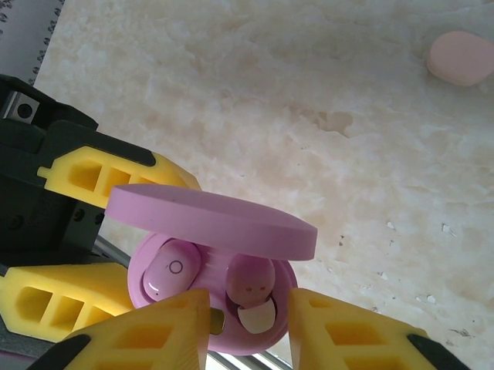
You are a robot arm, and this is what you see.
(1) If the small rounded pink earbud at (172, 271) were pushed sideways until it fit snugly against the seated earbud at (251, 274), which way would it travel in the photo, right or left?
Solution: right
(2) Which way, right or left in the camera's view, would the small rounded pink earbud at (172, 271) move if kicked on the side turned toward the seated earbud at (251, 274)?
Solution: left
